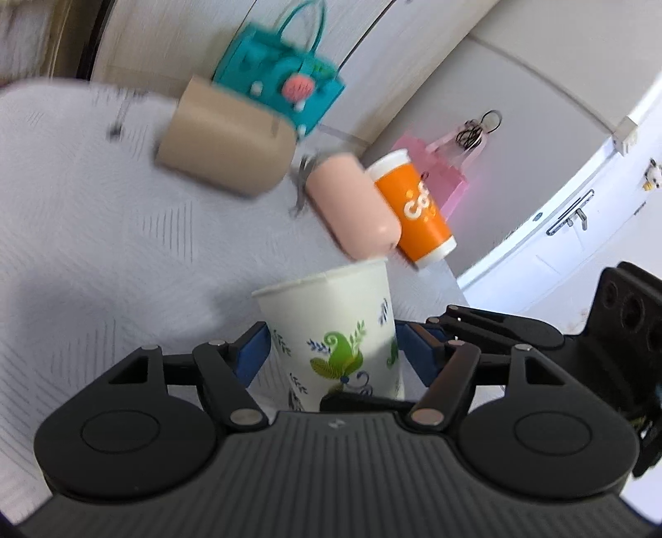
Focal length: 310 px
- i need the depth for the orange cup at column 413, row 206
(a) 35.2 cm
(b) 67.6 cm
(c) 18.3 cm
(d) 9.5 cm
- a
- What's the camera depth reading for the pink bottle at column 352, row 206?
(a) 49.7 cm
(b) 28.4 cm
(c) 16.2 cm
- b
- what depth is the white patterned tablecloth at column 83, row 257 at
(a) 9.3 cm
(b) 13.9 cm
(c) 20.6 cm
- b
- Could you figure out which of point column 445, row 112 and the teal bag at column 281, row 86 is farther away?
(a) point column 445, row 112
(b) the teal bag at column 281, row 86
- a
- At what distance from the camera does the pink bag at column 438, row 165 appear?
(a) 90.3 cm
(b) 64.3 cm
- a
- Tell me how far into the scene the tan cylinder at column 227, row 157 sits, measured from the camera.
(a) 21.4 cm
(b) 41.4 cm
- a
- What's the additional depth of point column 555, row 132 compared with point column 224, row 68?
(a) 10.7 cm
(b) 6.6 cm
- a
